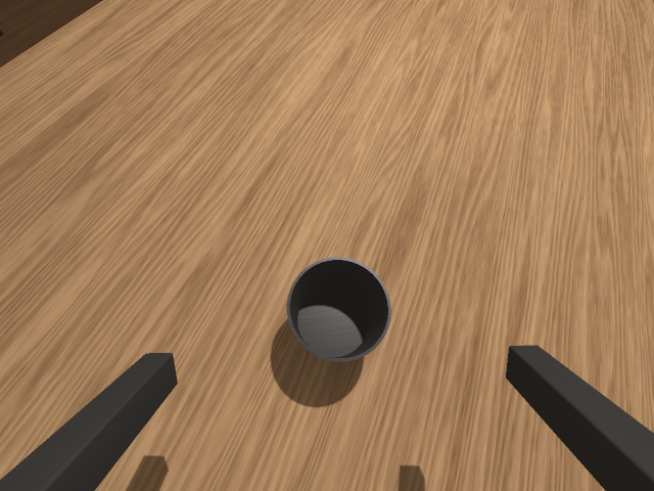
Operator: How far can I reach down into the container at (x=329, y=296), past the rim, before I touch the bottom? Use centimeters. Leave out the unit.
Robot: 3.3
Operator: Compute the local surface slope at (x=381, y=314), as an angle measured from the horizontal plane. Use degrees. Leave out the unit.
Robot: 85
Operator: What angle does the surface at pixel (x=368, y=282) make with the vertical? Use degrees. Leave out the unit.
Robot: 5
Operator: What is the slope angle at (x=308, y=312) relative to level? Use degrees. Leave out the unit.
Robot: 0
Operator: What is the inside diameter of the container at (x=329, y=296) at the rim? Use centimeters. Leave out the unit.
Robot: 4.5
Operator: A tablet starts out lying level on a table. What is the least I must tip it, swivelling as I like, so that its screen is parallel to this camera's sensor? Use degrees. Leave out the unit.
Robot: 26
